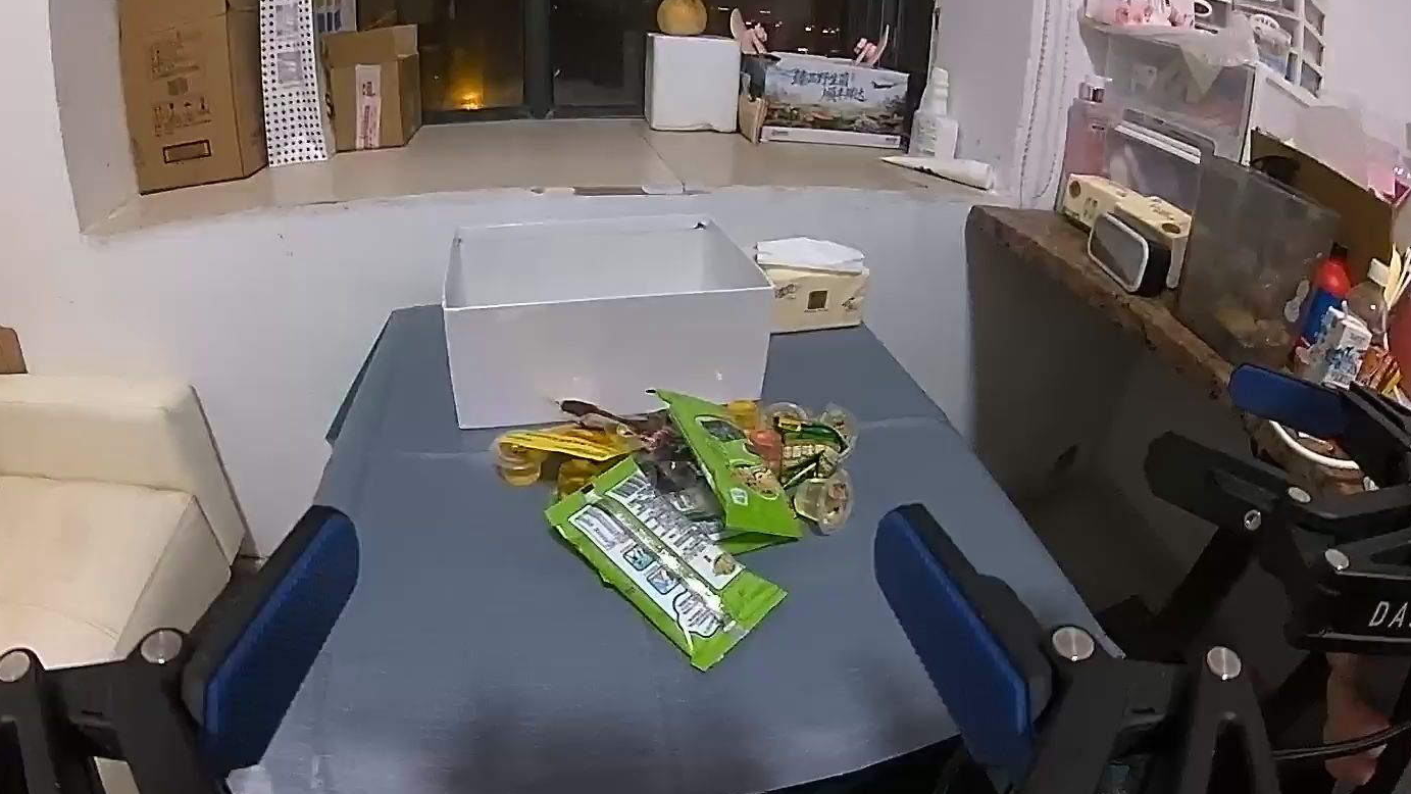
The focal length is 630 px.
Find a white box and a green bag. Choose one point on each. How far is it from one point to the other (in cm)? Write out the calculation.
White box: at (561, 309), depth ≈ 50.6 cm
Green bag: at (697, 595), depth ≈ 36.5 cm
Offset across the image ≈ 20.5 cm
Depth offset = 50.6 - 36.5 = 14.1 cm
Straight-line distance = √(offset across the image² + depth offset²) = √(20.5² + 14.1²) = 24.9 cm
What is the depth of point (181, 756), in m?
0.046
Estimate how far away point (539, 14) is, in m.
1.148
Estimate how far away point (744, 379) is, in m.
0.578
